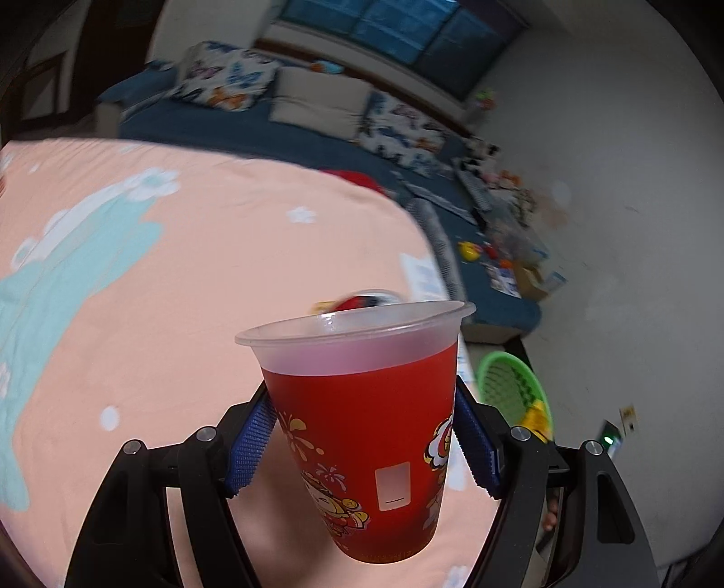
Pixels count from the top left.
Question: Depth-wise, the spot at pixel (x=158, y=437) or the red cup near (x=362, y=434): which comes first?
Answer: The red cup near (x=362, y=434), I think.

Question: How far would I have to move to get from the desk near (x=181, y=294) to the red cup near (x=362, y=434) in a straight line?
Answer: approx 26.3 centimetres

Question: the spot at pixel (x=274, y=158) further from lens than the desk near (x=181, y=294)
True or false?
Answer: true

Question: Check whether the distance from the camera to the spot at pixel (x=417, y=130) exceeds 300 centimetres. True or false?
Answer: false

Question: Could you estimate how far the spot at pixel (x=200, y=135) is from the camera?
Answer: 94.0 centimetres or so.

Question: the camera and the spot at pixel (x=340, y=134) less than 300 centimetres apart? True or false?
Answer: true

